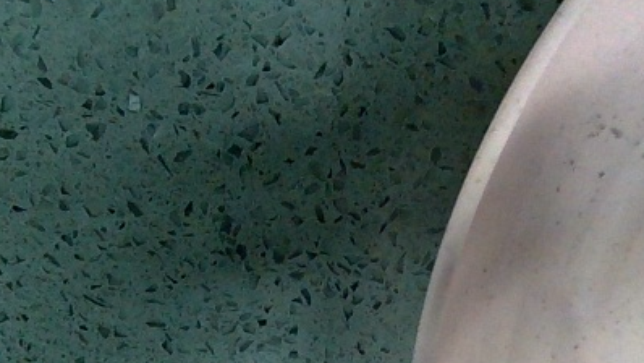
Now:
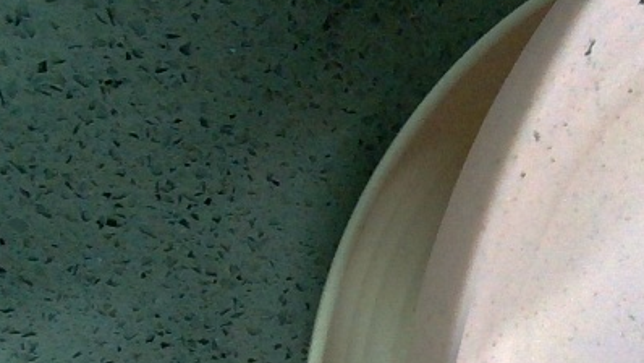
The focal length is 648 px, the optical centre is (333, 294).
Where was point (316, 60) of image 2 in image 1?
out of view
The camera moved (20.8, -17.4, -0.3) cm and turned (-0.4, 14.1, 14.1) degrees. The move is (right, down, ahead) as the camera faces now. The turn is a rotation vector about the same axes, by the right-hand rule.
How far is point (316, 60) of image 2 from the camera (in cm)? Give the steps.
Same point in image 1: out of view, so can't triangulate
Depth ≈ 15.2 cm
